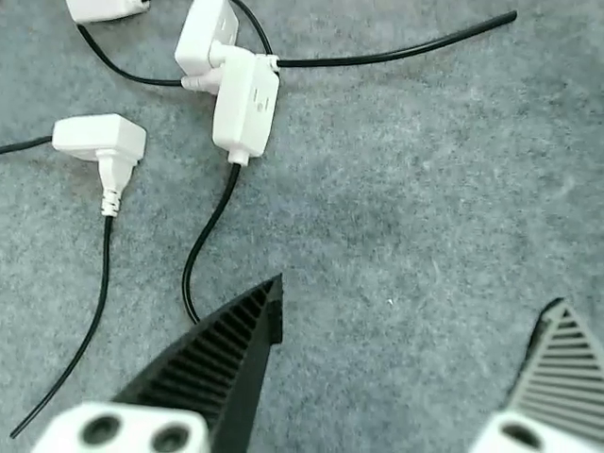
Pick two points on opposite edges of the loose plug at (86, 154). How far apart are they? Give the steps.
Actual span ≈ 4.9 cm
Endpoints: (52, 139), (131, 174)
Span in pixels = √((131 − 52)² + (174 − 139)²) = 86 px
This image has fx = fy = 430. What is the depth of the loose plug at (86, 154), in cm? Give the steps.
Depth = focal length × actual span ÷ span in pixels = 430 × 4.9 ÷ 86 = 24.5 cm
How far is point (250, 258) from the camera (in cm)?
22.7
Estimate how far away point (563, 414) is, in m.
0.076
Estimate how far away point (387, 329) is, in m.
0.198
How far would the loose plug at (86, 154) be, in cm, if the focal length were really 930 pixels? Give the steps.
Depth = focal length × actual span ÷ span in pixels = 930 × 4.9 ÷ 86 = 53.0 cm
